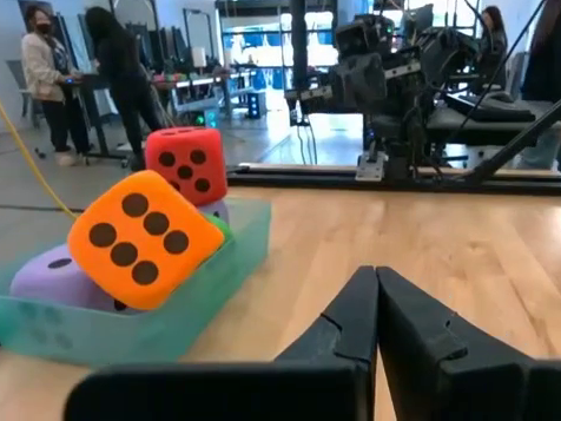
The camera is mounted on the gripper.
> Along the viewing direction, how far away is the purple die at (51, 280)?
A. 12.0 inches B. 6.9 inches
A
> What distance is the translucent teal plastic tray from the camera at?
A. 26.0 inches B. 11.9 inches
B
> Would you mind estimating how wide the orange die at (143, 237) is?
A. 2.1 inches B. 3.3 inches C. 1.4 inches D. 5.1 inches
B
> distance from camera to the orange die at (143, 237)?
A. 16.1 inches B. 10.9 inches
B
